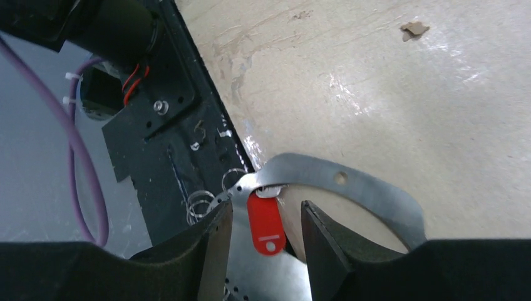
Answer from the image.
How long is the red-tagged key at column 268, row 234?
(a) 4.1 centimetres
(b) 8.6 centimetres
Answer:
a
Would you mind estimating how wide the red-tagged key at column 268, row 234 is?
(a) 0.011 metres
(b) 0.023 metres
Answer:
b
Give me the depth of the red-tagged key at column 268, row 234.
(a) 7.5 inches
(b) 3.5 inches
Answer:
a
